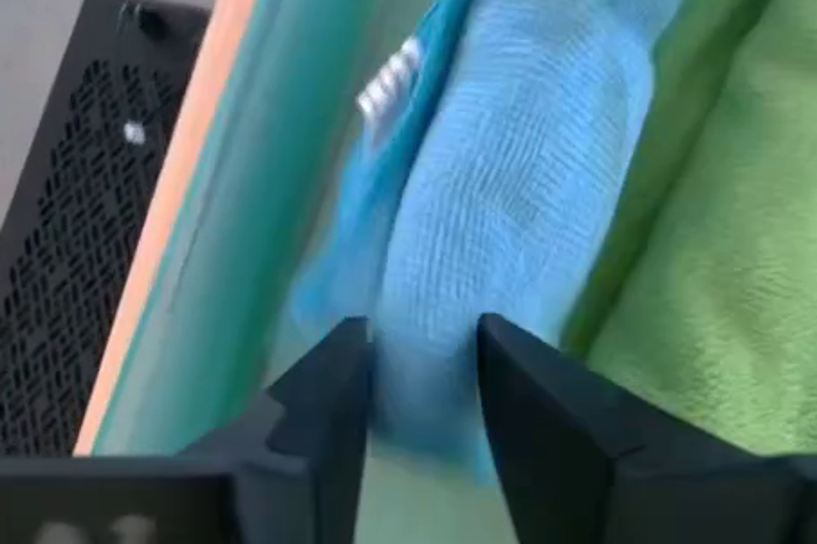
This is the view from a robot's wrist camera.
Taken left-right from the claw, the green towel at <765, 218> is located 7.4 cm right.
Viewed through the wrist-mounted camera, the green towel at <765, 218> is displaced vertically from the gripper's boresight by 1.8 cm up.
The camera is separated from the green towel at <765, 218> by 12.2 cm.
